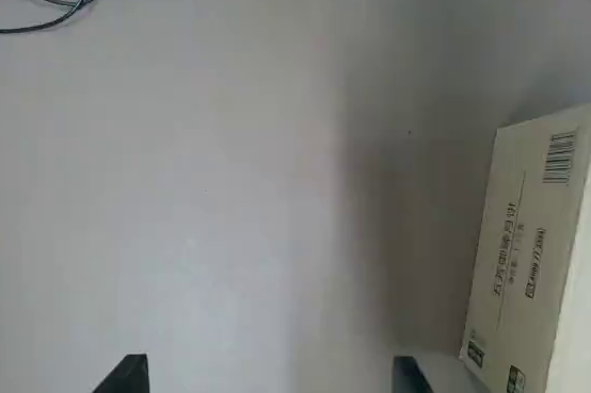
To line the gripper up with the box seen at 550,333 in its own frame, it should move 261 millimeters to the right and 87 millimeters down.
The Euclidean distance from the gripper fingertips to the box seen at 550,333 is 373 millimeters.
